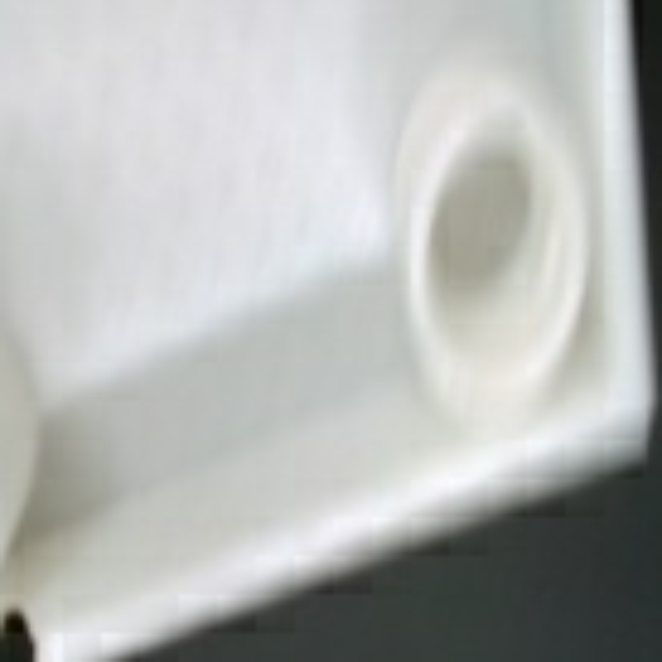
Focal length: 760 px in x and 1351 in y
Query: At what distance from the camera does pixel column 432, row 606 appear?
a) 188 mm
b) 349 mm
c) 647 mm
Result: a)
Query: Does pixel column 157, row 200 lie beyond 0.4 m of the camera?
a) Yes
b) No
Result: b)
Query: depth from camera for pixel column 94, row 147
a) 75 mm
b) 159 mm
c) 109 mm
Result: b)
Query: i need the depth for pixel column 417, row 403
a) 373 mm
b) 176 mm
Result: b)
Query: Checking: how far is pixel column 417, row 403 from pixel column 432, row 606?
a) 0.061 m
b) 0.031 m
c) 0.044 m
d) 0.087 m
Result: b)
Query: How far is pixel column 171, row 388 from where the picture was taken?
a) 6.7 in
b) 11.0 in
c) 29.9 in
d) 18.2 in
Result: a)
